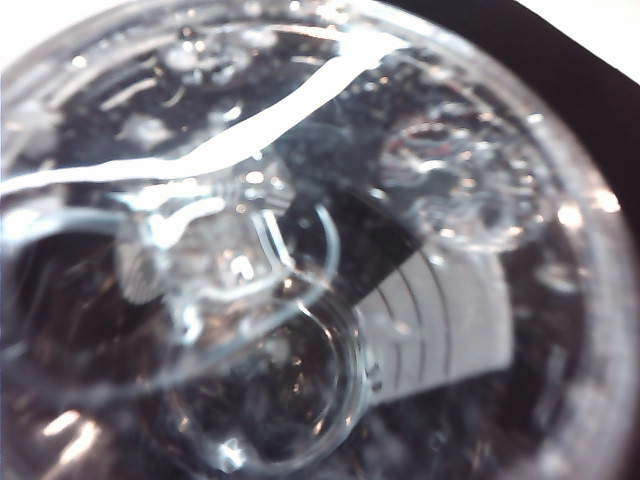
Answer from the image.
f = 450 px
How far is the spot at column 584, row 53 from where the picture was taken in millimeters? 268 mm.
How far do you reckon the spot at column 530, row 41 is from the spot at column 584, row 53 in millimeters? 36 mm.
Does the spot at column 513, row 43 sit beyond the 400 mm mark from the camera? (yes/no) No.
Tell me the distance from the camera to the spot at column 608, row 139. (Unit: millimeters) 238 mm.
